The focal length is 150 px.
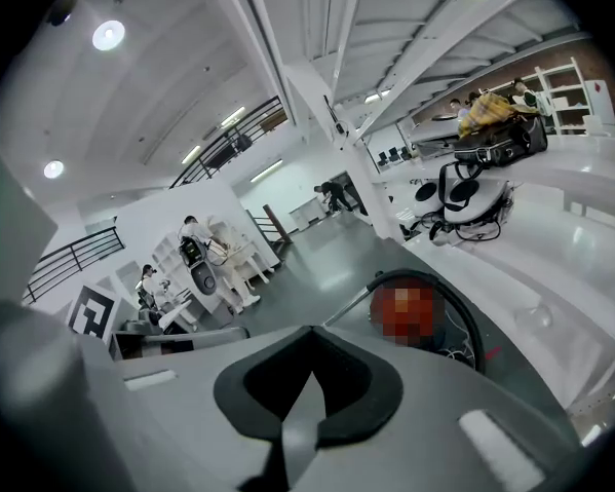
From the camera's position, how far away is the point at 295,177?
4757 mm

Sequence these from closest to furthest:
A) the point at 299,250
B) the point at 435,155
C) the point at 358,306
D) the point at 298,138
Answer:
the point at 435,155
the point at 358,306
the point at 299,250
the point at 298,138

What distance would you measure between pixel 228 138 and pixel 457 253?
5359 millimetres

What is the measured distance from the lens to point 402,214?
127.5cm

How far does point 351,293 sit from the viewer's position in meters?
1.32

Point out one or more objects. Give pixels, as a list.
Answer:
- hose (469, 325)

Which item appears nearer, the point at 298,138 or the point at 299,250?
the point at 299,250

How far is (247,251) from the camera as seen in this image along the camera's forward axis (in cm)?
260.2

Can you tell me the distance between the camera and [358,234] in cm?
236.4

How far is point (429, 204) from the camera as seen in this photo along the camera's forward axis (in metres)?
0.85

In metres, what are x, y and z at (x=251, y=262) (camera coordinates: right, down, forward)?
(-0.957, 0.276, 2.545)

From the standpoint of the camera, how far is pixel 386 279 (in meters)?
0.56

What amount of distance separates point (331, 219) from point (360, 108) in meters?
3.80

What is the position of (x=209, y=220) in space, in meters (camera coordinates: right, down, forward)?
(-1.874, -0.496, 2.707)

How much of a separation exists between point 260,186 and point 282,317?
4.34 meters

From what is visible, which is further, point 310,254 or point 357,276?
point 310,254

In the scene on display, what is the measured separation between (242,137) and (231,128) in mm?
441

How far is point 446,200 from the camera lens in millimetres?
550
